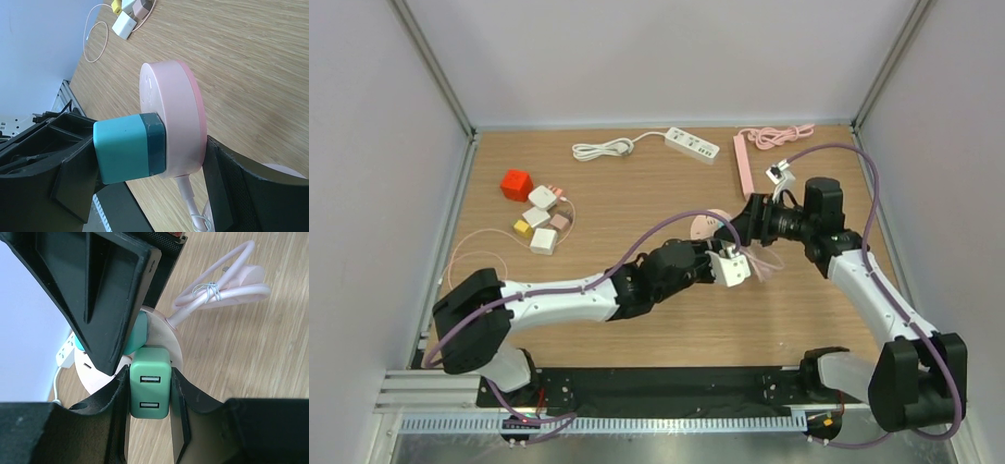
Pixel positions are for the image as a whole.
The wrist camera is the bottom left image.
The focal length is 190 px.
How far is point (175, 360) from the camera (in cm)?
15.9
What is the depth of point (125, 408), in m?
0.108
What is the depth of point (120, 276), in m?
0.084
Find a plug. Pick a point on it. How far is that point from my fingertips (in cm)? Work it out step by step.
Where the fingertips would meet: pixel (150, 372), depth ≈ 14.9 cm
Plug: pixel (149, 389), depth ≈ 11.8 cm
Ahead = object depth − fingertip depth = 11.8 − 14.9 = -3.1 cm
Right of the fingertips ≈ 0.0 cm
Down from the fingertips ≈ 0.7 cm
Total distance = √(ahead² + right² + down²) = √((-3.1)² + 0.0² + 0.7²) = 3.2 cm
